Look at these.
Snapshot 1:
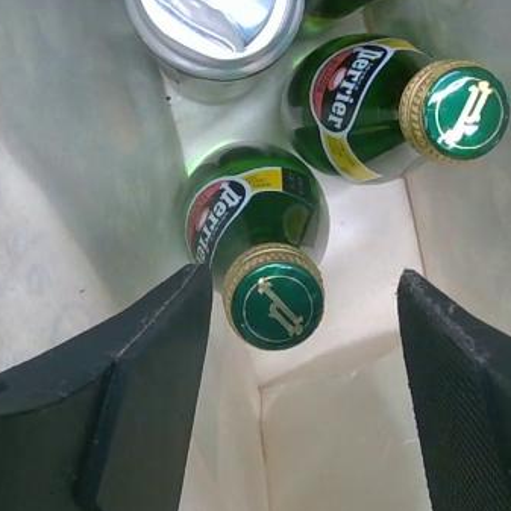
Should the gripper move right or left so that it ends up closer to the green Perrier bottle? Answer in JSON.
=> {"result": "right"}
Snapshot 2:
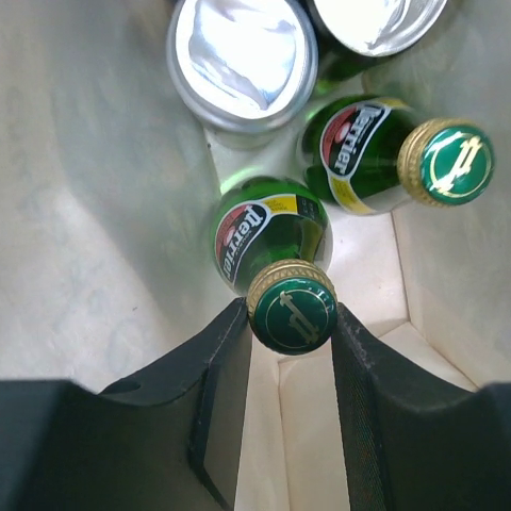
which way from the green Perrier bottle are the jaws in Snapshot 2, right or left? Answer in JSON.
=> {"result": "left"}
